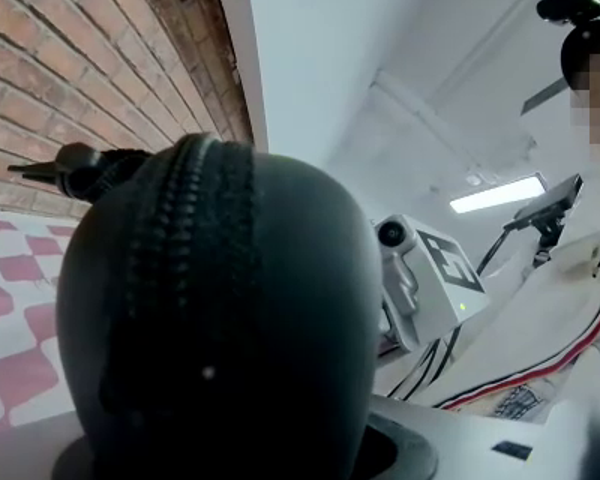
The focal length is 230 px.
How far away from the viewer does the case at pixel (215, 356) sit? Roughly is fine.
55mm
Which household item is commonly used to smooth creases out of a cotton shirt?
A clothes iron
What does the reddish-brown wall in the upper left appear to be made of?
Brick
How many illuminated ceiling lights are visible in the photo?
One
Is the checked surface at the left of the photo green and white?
No
